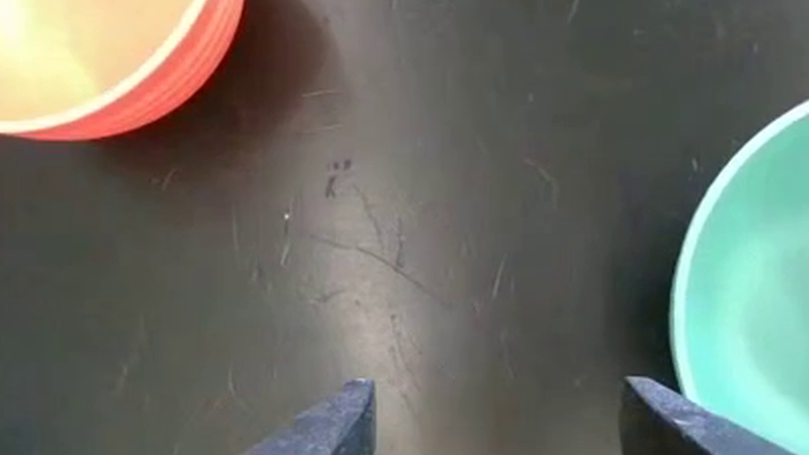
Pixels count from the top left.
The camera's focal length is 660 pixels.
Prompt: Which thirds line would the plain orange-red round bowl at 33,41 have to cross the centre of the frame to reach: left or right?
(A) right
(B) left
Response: (A)

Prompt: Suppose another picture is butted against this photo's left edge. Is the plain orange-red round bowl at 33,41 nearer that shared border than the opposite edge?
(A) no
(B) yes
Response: (B)

